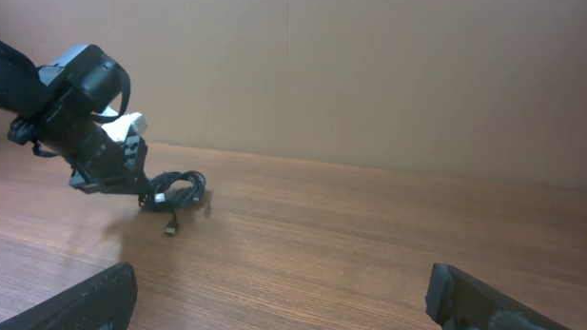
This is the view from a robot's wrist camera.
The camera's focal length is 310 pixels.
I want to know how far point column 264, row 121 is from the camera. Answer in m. around 0.664 metres
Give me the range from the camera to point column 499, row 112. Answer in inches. around 21.0 inches
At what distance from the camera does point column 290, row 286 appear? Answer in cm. around 33.9 centimetres
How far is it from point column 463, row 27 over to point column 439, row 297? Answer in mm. around 535 millimetres
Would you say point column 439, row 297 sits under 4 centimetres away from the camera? no
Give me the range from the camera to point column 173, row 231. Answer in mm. around 428 millimetres
